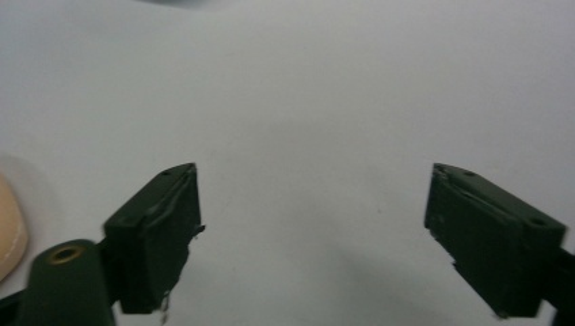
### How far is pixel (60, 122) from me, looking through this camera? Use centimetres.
about 18.7 cm

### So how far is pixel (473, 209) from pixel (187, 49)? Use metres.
about 0.224 m

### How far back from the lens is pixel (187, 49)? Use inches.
about 9.0 in

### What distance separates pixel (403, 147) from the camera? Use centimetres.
about 16.8 cm

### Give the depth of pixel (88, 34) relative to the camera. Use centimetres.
about 24.9 cm

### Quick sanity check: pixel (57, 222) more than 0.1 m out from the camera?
yes

